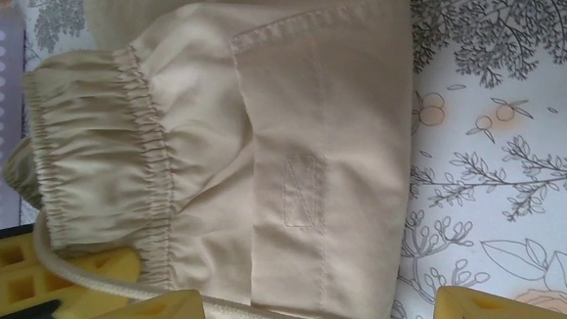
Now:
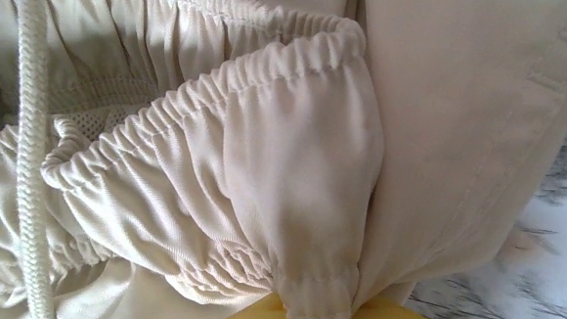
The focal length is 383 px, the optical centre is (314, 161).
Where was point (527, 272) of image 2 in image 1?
[512, 138]
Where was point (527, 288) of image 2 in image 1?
[515, 151]
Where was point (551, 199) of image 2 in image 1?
[520, 75]
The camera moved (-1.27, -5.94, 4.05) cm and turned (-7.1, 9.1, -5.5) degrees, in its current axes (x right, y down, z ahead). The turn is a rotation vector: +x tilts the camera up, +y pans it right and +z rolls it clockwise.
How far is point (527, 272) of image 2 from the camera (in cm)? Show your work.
In image 1: (512, 138)
Lens distortion: small
Without the rotation = (512, 138) rotated by (7.1, -9.1, 5.5) degrees = (445, 108)
Shift in y = 108 - 272 = -164 px
Pixels from centre = 108 - 161 = -53 px
Depth = (focal length * move down - pixels from centre * move ahead) / shift = (383 * (-5.94) - (-53) * 4.05) / (-164) = (-2275.02 - (-214.65)) / (-164) = -2060.37 / (-164) = 12.6 cm
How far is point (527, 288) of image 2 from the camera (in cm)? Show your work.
In image 1: (515, 151)
Lens distortion: small
Without the rotation = (515, 151) rotated by (7.1, -9.1, 5.5) degrees = (446, 121)
Shift in y = 121 - 288 = -167 px
Pixels from centre = 121 - 161 = -40 px
Depth = (focal length * move down - pixels from centre * move ahead) / shift = (383 * (-5.94) - (-40) * 4.05) / (-167) = (-2275.02 - (-162)) / (-167) = -2113.02 / (-167) = 12.7 cm
